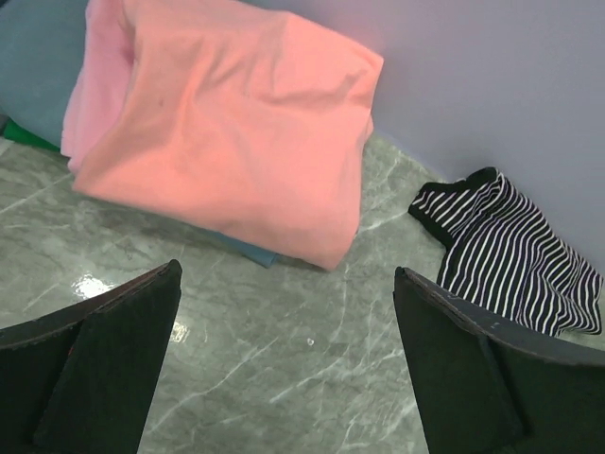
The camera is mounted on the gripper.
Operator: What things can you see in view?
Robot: You can see a salmon-pink cloth, a black-and-white striped garment, some blue-grey fabric, a bit of something green, a marbled surface and your two gripper fingers.
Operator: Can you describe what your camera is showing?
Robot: Your two dark gripper fingers are over a grey marbled surface where pieces of cloth lie, including a large salmon-pink one and a black-and-white striped one, beside a plain grey wall or panel.
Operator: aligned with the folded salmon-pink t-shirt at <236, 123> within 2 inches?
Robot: no
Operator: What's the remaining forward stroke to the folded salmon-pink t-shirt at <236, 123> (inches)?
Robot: 7.0 inches ahead.
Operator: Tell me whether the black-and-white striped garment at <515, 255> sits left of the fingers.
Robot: no
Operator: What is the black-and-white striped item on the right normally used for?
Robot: Wearing as clothing
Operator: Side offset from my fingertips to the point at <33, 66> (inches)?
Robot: Maybe 8.3 inches to the left.
